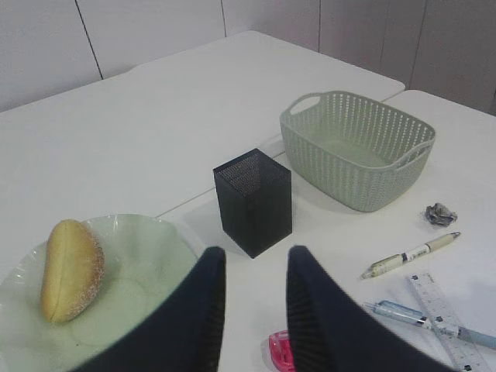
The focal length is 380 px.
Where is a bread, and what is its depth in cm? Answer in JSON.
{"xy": [74, 255], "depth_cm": 43.4}
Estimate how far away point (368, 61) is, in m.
1.710
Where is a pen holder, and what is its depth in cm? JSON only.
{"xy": [252, 182], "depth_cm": 52.7}
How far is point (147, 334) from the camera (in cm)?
7.2
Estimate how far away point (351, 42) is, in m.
1.573
